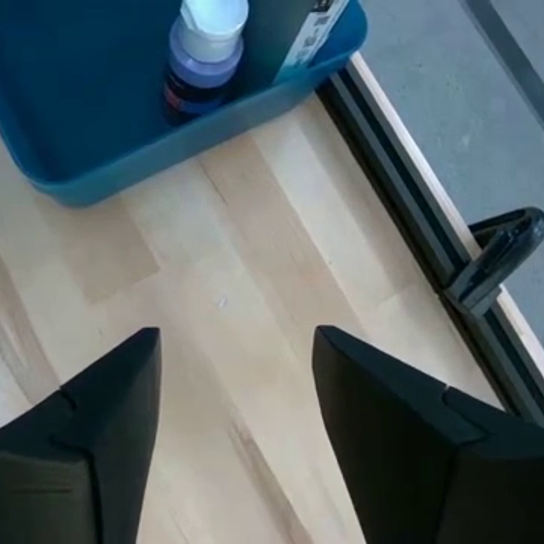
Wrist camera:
Alignment to the purple bottle, two components please: lateral and vertical.
left: 0.9 centimeters; up: 7.5 centimeters

Work out how far the purple bottle is from the camera's viewpoint.
19.5 centimeters

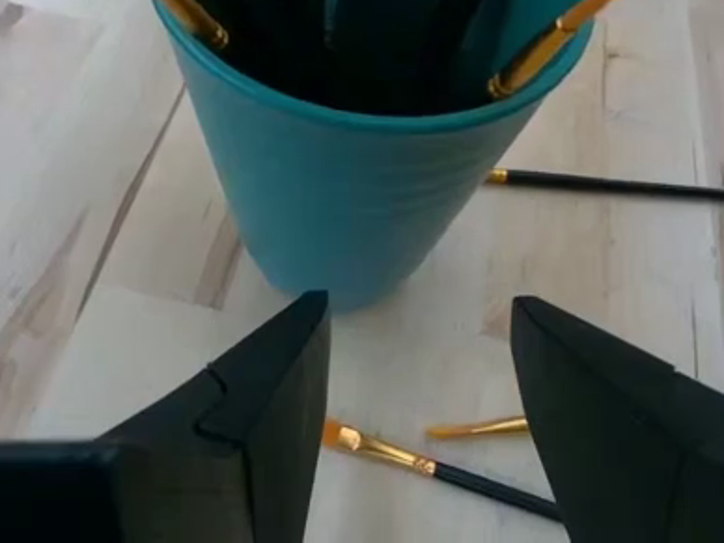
Alignment to the thin paintbrush @ 344,437, two components please: lateral and vertical.
left: 1.7 centimeters; down: 7.2 centimeters

Work out how far the thin paintbrush @ 344,437 is from the camera's viewpoint.
18.5 centimeters

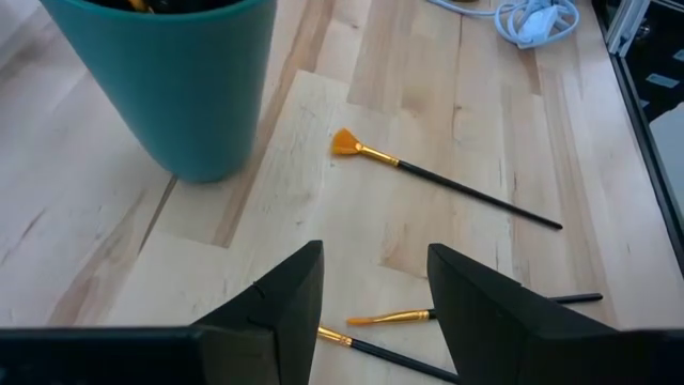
Alignment to the thin paintbrush @ 328,335, two components please: lateral and vertical.
left: 1.9 centimeters; down: 7.6 centimeters

Work out how far the thin paintbrush @ 328,335 is from the camera's viewpoint.
18.2 centimeters

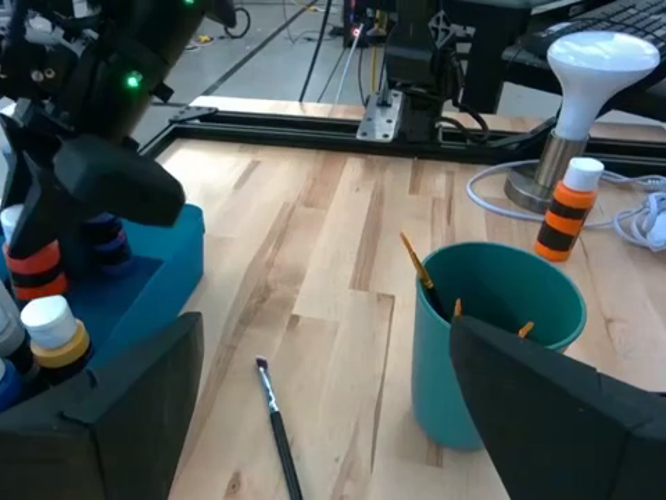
Work out how far the small red-orange bottle @ 568,213 is from the camera's viewpoint.
41.5 centimeters

